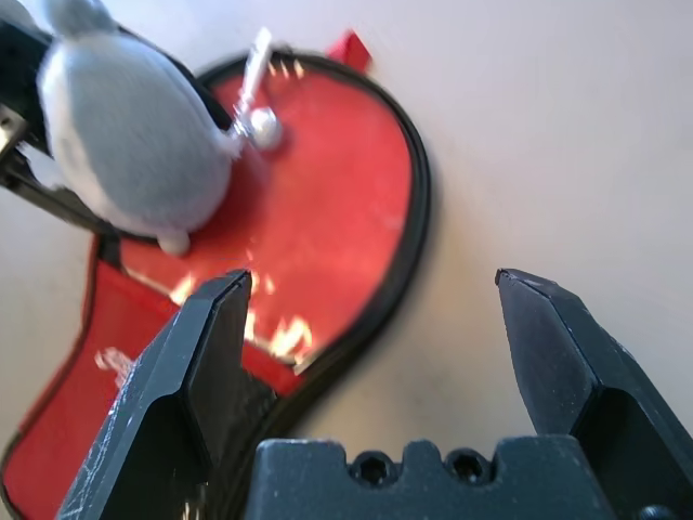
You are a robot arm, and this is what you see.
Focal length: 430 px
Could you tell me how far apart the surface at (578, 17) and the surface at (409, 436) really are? Estimated: 0.247 m.
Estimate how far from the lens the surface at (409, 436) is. It's roughly 0.201 m from the lens.
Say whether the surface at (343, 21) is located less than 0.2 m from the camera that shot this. Nope
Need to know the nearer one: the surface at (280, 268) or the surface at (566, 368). Looks like the surface at (566, 368).
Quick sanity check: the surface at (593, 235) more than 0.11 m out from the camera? Yep
